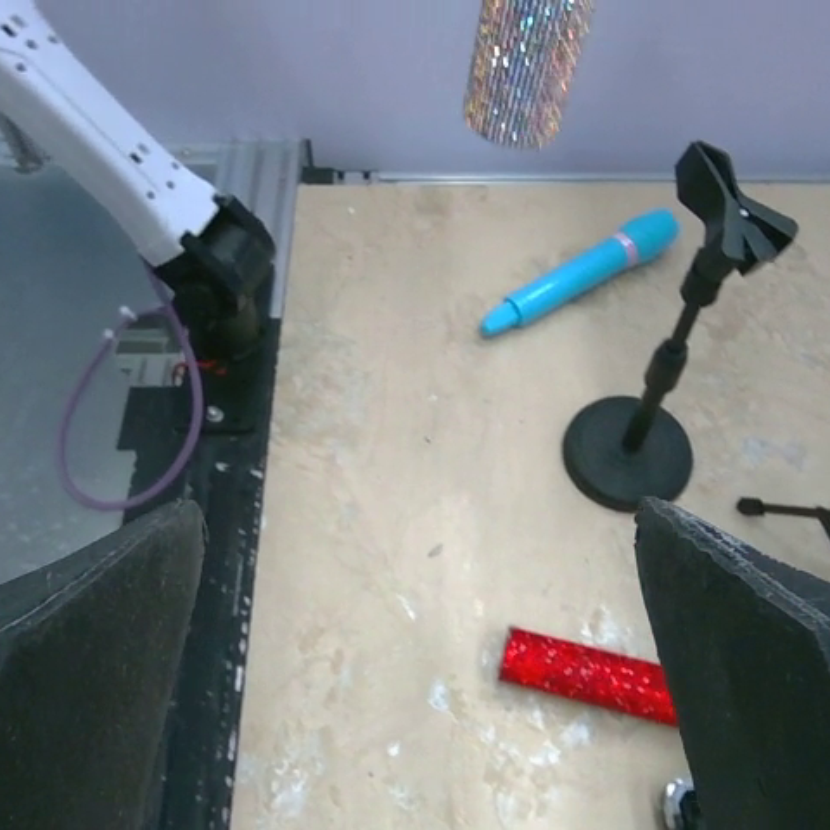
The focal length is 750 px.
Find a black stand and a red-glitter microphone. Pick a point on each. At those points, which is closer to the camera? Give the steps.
Black stand: pixel (626, 467), depth: about 62.2 cm
Red-glitter microphone: pixel (580, 673), depth: about 51.2 cm
Depths: 51.2 < 62.2
Answer: red-glitter microphone
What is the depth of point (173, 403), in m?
0.66
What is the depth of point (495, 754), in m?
0.52
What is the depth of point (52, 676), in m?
0.09
